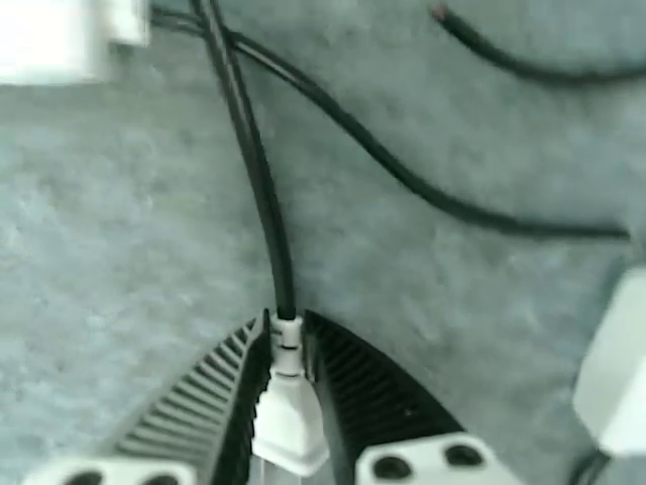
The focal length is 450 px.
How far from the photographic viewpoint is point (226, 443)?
0.267 ft

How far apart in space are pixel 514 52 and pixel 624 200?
1.93 inches

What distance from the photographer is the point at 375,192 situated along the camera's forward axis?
115 millimetres

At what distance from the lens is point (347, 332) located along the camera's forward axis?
113 millimetres

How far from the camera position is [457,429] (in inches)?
3.22

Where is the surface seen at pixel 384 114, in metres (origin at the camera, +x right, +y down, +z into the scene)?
(0.015, -0.031, 0.109)

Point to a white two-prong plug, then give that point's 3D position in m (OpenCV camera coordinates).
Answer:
(289, 409), at (-0.009, 0.044, 0.121)

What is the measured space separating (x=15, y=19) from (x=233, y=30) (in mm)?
42

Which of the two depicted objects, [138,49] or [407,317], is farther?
[407,317]

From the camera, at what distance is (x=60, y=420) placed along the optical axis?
0.132m

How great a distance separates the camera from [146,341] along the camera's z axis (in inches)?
4.92

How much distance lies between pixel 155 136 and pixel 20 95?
31 millimetres

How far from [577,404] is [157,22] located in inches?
5.85

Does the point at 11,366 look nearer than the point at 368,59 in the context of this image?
No

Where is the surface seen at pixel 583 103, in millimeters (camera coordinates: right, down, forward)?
(63, -34, 111)

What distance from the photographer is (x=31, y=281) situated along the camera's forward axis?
0.118 metres

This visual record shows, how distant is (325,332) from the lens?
113 millimetres
